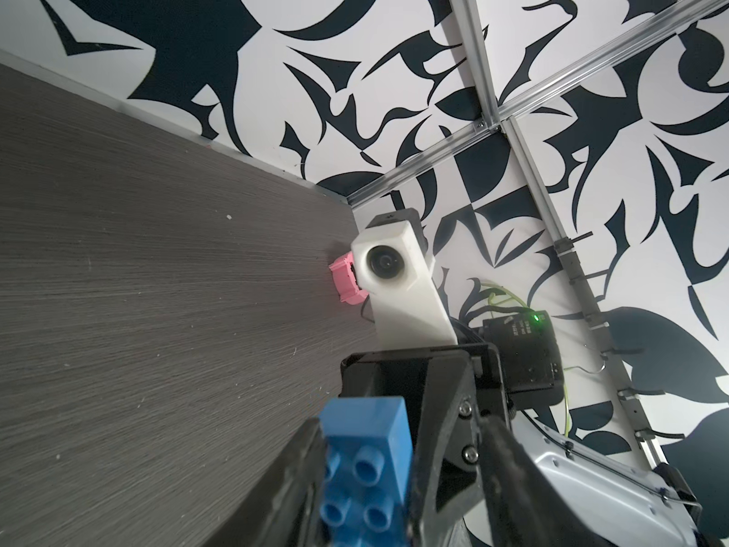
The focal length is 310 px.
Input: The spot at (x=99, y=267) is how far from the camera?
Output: About 32.2 centimetres.
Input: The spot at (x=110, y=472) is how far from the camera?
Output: About 28.0 centimetres.
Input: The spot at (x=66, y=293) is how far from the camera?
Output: About 29.6 centimetres.
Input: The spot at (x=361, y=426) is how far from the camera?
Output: About 10.0 centimetres.
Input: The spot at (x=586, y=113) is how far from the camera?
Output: About 60.5 centimetres.
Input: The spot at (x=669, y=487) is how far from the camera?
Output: About 27.5 centimetres.
